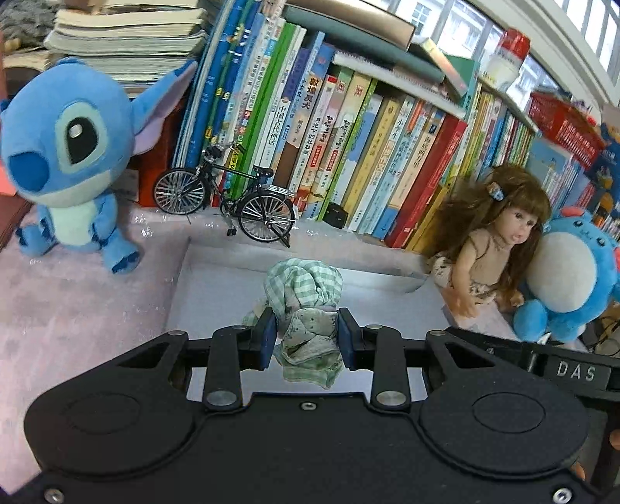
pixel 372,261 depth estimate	40.5cm
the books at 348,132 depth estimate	36.5cm
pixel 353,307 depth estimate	31.0cm
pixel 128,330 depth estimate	19.9cm
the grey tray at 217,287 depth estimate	27.0cm
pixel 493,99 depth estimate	36.7cm
